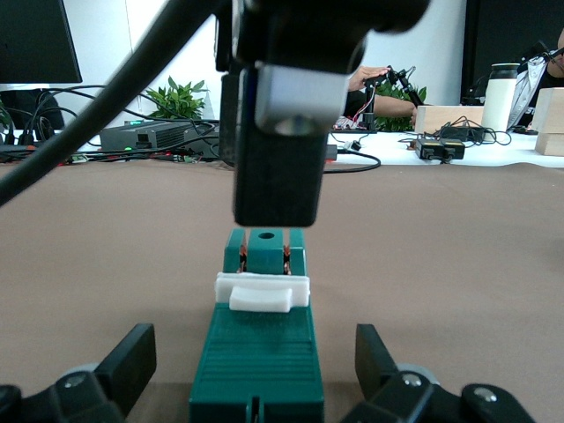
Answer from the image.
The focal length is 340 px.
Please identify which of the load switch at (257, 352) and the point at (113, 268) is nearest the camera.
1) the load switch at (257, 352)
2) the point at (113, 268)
1
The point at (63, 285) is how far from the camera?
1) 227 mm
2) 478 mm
1
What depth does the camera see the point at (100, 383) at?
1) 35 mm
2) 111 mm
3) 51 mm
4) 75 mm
2
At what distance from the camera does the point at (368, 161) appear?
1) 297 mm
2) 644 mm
2
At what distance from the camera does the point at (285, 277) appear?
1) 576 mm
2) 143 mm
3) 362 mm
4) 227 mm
2
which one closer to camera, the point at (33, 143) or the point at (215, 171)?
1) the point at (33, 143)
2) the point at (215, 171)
2
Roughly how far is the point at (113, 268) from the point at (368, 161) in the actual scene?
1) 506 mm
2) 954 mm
1
